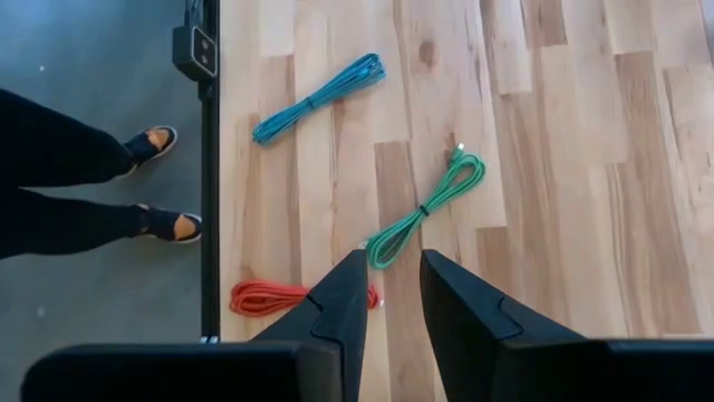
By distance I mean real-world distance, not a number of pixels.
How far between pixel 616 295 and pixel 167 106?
1.545 meters

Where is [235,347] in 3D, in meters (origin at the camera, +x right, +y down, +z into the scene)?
(-0.013, 0.014, 0.035)

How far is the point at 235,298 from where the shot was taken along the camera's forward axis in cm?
38.7

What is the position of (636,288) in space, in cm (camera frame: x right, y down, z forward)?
(26.9, 8.6, 35.3)

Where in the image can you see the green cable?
[436, 199]

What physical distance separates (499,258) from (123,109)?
1.594 m

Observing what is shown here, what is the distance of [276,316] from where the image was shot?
0.391 metres

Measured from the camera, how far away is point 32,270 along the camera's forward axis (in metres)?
1.386

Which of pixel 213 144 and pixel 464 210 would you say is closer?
pixel 464 210

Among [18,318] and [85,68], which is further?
[85,68]

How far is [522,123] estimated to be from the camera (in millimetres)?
389

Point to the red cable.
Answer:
(268, 296)

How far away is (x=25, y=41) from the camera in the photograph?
1543 millimetres

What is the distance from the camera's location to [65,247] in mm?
994

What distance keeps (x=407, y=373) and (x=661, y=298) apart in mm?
259

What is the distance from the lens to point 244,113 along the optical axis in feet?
1.414

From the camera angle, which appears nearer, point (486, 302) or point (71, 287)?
point (486, 302)

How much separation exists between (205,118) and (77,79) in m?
1.503

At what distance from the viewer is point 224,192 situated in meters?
0.420
